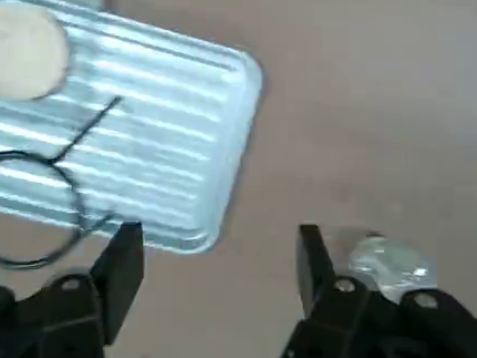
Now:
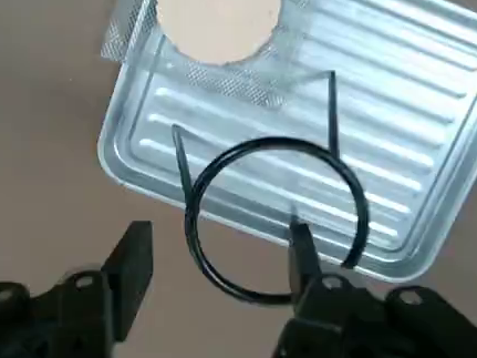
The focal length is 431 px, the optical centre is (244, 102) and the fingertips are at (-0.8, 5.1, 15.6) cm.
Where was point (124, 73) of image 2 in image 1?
out of view
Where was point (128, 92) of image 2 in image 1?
out of view
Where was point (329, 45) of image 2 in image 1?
[115, 77]
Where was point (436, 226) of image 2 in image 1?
[218, 207]
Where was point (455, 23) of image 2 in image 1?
[203, 51]
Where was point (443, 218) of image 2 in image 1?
[221, 200]
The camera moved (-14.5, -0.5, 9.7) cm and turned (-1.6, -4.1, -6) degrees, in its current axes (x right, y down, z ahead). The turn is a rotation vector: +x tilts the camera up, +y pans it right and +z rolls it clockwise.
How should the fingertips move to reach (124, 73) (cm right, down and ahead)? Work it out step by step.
Match in image 1: out of view, so can't triangulate
Estimated depth ≈ 29.4 cm
Right of the camera = (x - centre x) · depth / focal length = (124 - 244) · 29.4 / 431 = -8.2 cm
Down from the camera = (y - centre y) · depth / focal length = (73 - 102) · 29.4 / 431 = -2.0 cm
From the fingertips = (right, down, depth) - fingertips = (-8.2, -2.0, 29.4) - (-0.8, 5.1, 15.6) = (-7.4, -7.1, 13.8) cm
Would the fingertips close on that exact spot? no
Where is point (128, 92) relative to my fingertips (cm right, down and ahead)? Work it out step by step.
Match in image 1: out of view, so can't triangulate
Estimated depth ≈ 30.1 cm
Right of the camera = (x - centre x) · depth / focal length = (128 - 244) · 30.1 / 431 = -8.1 cm
Down from the camera = (y - centre y) · depth / focal length = (92 - 102) · 30.1 / 431 = -0.7 cm
From the fingertips = (right, down, depth) - fingertips = (-8.1, -0.7, 30.1) - (-0.8, 5.1, 15.6) = (-7.3, -5.8, 14.5) cm
Would the fingertips close on that exact spot? no
